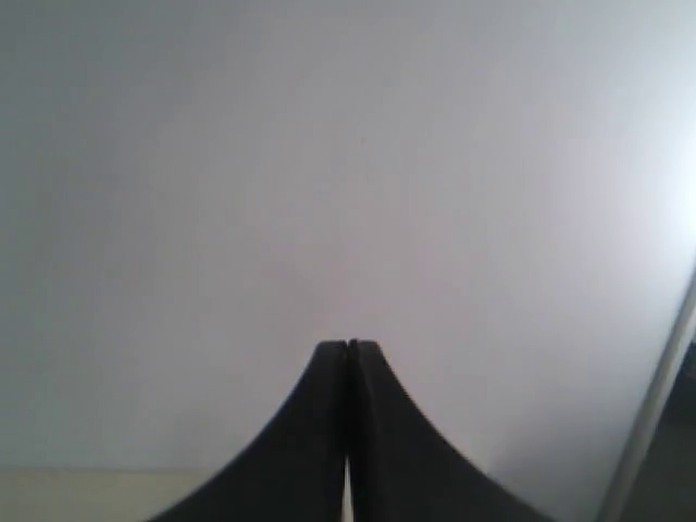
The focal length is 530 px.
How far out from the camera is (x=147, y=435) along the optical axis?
69.9 centimetres

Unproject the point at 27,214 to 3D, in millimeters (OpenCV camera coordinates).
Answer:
(-330, -23, 562)

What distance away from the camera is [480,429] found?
1.036 m

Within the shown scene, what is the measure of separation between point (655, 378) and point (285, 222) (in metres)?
1.076

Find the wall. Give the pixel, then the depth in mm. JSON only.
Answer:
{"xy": [327, 163], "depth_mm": 715}

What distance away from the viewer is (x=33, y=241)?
1.874 feet

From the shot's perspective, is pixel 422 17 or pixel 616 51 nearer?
pixel 422 17

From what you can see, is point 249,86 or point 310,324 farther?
point 310,324

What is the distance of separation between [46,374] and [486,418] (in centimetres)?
76.7

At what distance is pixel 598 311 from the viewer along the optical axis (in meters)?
1.107

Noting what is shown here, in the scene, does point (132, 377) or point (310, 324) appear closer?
point (132, 377)

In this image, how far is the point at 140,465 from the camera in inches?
27.81

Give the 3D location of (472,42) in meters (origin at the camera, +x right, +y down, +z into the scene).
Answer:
(0.181, -0.277, 0.769)

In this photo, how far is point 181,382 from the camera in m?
0.702

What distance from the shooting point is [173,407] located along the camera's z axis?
707 millimetres

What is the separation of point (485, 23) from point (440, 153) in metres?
0.192

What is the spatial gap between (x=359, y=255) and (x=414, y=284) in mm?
122

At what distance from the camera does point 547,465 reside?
3.862 feet
